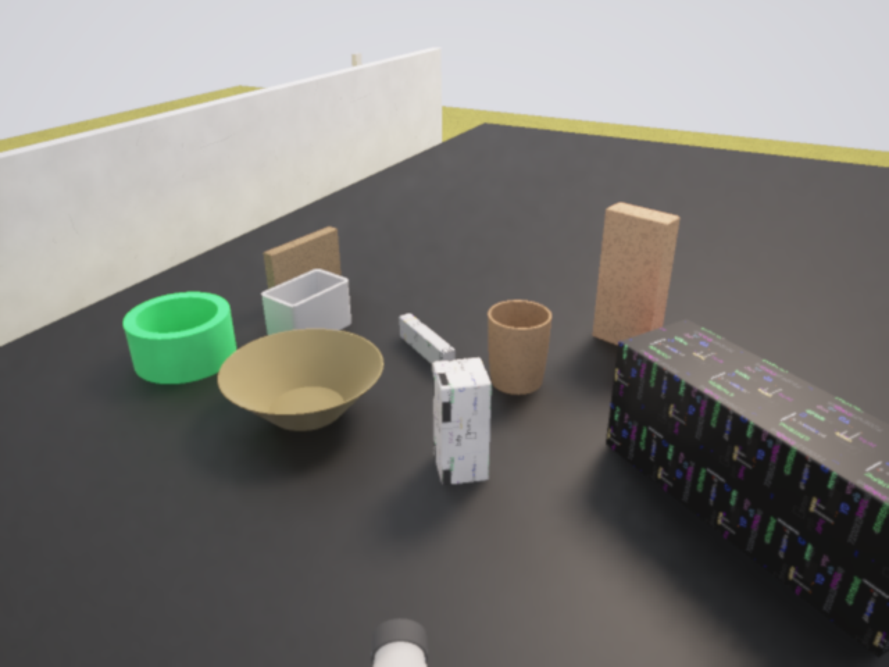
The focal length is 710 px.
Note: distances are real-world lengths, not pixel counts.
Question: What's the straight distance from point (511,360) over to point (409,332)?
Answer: Roughly 5 in.

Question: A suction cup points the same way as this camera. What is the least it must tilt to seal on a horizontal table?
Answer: Roughly 61 deg.

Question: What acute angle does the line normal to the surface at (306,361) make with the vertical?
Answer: Roughly 49 deg.

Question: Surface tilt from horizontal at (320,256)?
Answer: Roughly 90 deg.

